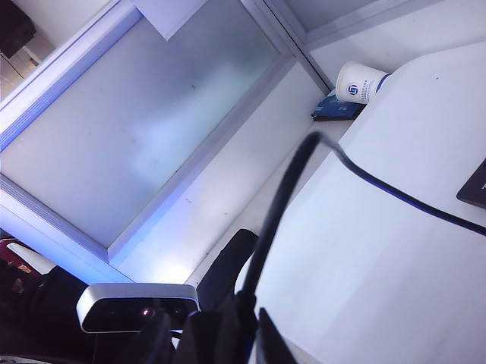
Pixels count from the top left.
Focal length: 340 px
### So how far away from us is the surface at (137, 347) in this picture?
The camera is 7.9 cm from the surface at (137, 347).

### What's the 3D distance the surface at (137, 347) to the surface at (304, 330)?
Around 30.2 cm, point to point.

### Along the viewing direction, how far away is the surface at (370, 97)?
60.7 cm.

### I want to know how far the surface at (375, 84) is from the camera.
That's 59.2 cm.

